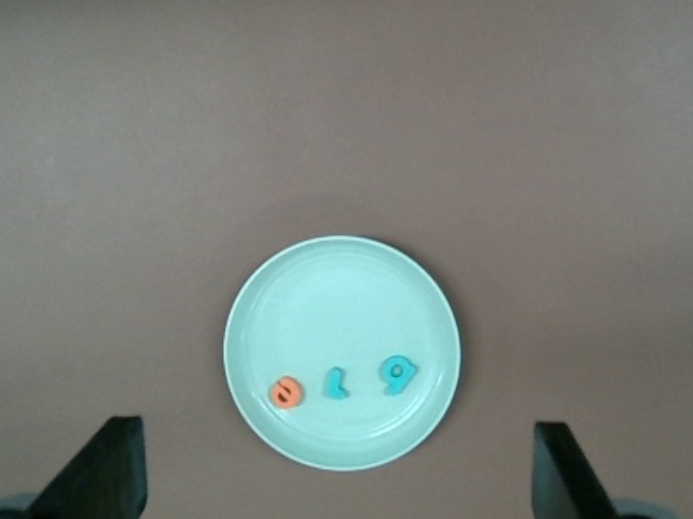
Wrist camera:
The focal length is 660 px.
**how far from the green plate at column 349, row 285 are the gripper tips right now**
16.0 inches.

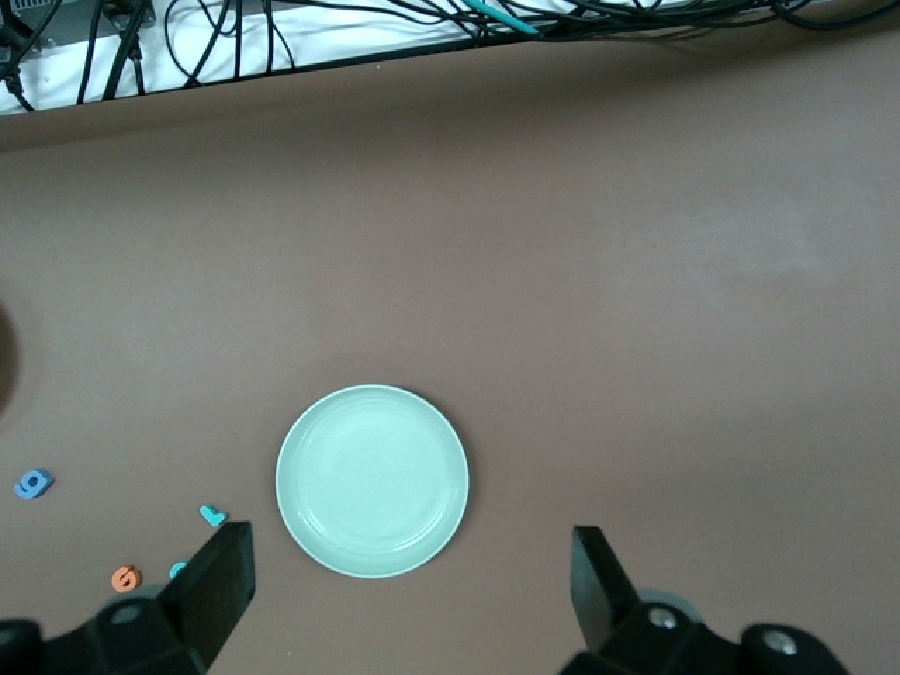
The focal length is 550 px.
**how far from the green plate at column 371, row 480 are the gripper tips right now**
17.0 inches.

